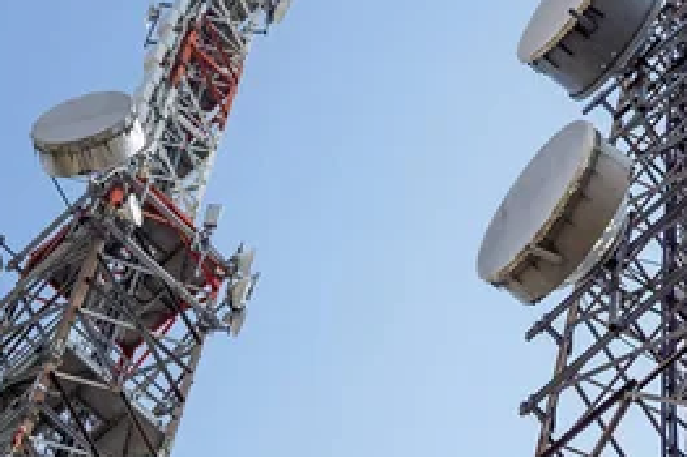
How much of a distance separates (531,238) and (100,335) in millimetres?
12655

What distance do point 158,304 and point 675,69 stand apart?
1371cm

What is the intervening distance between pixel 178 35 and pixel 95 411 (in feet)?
32.8

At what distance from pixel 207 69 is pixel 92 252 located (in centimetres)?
745

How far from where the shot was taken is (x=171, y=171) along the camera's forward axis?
1306 inches

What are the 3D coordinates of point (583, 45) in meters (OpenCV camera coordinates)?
(2.86, -2.17, 19.91)

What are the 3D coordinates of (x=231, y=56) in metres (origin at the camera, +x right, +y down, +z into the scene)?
(-2.43, -3.72, 36.37)

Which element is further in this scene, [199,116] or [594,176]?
[199,116]

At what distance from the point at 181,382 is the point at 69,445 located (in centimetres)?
305

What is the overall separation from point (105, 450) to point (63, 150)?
17.2 feet

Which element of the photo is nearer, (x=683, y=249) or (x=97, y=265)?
(x=683, y=249)

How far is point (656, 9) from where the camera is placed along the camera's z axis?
19.9 metres

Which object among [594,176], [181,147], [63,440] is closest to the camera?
[594,176]

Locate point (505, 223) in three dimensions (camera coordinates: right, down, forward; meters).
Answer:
(1.76, -0.06, 18.39)

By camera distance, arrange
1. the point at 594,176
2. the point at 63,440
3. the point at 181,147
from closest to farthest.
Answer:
1. the point at 594,176
2. the point at 63,440
3. the point at 181,147

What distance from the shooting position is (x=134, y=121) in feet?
98.2

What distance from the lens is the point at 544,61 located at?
20356 millimetres

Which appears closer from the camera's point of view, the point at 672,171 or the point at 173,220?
the point at 672,171

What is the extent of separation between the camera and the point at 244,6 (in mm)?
37630

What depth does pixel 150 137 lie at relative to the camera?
3271 centimetres

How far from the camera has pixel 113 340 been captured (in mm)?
29088

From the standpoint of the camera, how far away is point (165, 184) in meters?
32.8

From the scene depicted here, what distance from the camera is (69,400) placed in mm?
27664
